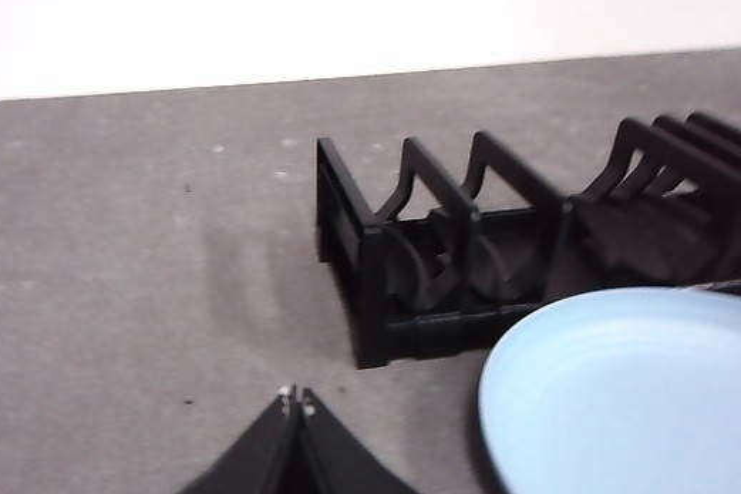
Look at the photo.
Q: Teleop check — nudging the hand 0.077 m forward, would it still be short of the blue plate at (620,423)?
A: Yes.
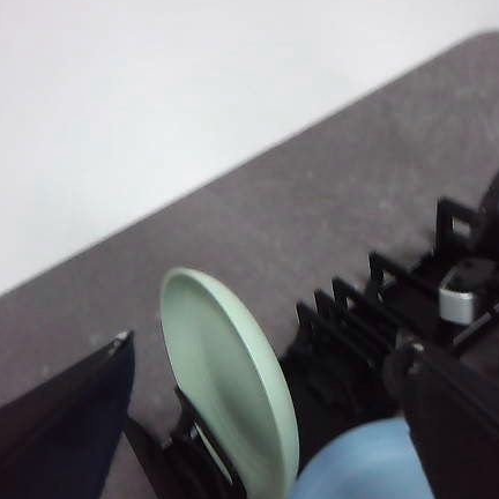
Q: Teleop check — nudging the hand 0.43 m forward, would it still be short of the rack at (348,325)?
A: No.
